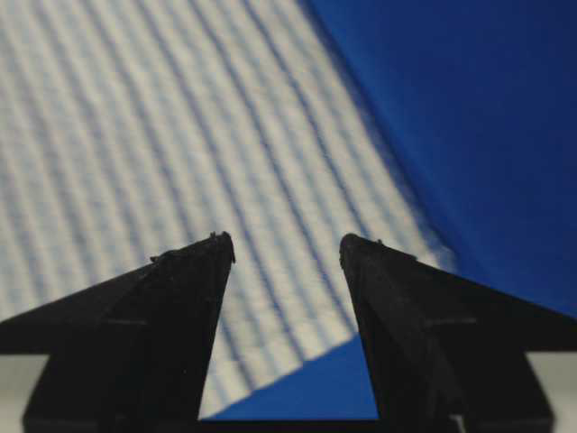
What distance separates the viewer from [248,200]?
0.299 m

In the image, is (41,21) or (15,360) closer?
(15,360)

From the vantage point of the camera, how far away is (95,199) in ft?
1.006

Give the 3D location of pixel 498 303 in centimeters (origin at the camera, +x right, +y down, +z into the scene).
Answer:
(3.5, 1.3, 9.5)

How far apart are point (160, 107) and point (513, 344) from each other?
10.62 inches

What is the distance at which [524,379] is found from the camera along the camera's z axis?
7.4 cm

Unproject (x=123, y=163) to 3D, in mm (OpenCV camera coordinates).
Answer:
(-85, -32, 311)

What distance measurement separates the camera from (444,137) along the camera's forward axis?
30.0 centimetres

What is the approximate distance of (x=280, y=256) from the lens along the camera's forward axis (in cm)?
28.9

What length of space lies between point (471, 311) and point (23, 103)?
0.305m

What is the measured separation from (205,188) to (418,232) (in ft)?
0.362

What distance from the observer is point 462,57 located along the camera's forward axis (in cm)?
31.3

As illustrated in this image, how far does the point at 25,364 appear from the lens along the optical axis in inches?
3.03

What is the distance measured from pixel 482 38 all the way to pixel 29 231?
0.262m

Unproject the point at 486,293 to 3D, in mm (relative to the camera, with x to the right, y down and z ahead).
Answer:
(34, 12, 100)

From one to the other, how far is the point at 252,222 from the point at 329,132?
6.2 centimetres

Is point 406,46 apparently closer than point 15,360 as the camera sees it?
No

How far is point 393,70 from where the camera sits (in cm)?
31.4

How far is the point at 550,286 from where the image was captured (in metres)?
0.273

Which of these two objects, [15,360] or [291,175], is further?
[291,175]

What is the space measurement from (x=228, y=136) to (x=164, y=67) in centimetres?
5.8
